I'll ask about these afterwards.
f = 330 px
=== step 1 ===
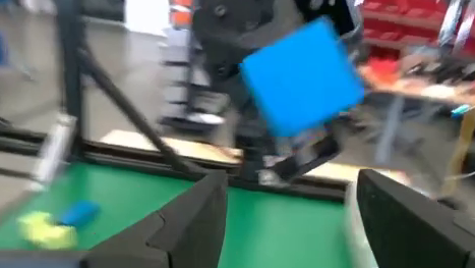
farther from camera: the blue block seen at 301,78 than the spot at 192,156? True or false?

false

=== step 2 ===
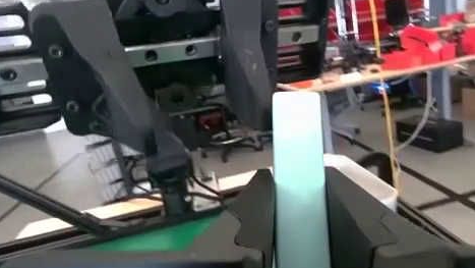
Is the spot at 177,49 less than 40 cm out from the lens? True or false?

true

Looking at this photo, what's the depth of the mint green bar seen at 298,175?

9.5 cm

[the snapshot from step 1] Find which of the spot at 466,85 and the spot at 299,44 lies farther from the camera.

the spot at 466,85

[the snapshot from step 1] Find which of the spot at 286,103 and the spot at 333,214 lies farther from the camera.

the spot at 333,214

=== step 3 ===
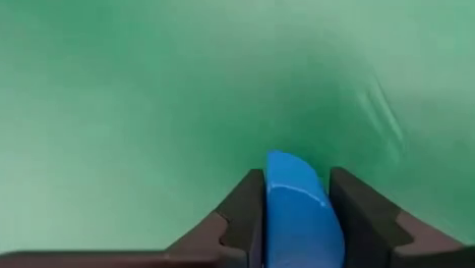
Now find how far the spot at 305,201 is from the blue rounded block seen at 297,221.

0.6 cm

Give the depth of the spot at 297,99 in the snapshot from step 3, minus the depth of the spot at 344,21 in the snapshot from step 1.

-11.3 cm

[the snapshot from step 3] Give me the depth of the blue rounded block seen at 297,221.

8.3 cm

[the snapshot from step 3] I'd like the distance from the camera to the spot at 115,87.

12.6 cm

